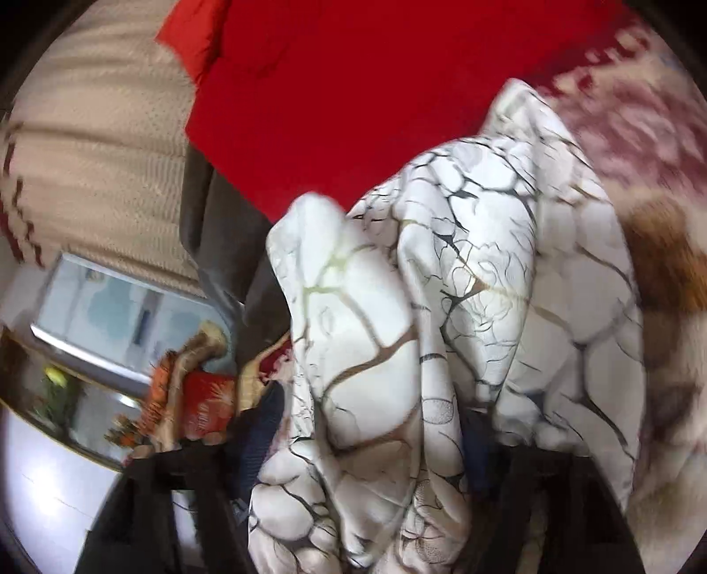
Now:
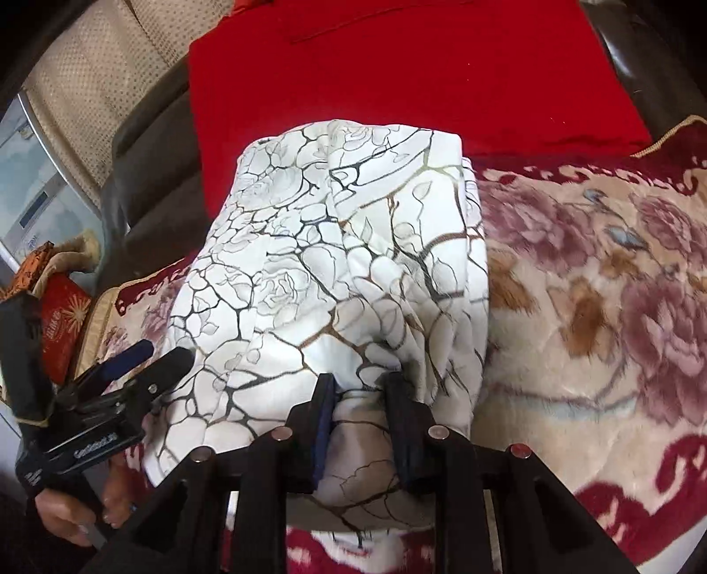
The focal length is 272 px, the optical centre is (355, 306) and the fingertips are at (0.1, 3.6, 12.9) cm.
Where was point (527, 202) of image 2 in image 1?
[628, 101]
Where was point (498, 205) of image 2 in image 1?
[607, 123]
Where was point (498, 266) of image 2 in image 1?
[669, 236]
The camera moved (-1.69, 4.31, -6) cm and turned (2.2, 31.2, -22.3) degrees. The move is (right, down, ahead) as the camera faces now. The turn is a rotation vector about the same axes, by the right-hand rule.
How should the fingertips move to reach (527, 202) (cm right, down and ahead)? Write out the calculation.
Match in image 1: (628, 101)
Lens distortion: too large to triangulate
Depth ≈ 22.0 cm
Right of the camera ≈ 17.5 cm
Down from the camera ≈ -10.6 cm
Offset = (right, down, depth) - fingertips = (17.5, -10.6, 22.0) - (0.1, 3.6, 12.9) = (17.4, -14.2, 9.1) cm
Between the fingers? no
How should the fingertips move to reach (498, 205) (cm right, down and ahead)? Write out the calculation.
Match in image 1: (607, 123)
Lens distortion: too large to triangulate
Depth ≈ 22.6 cm
Right of the camera ≈ 14.0 cm
Down from the camera ≈ -9.9 cm
Offset = (right, down, depth) - fingertips = (14.0, -9.9, 22.6) - (0.1, 3.6, 12.9) = (13.9, -13.5, 9.7) cm
Between the fingers? no
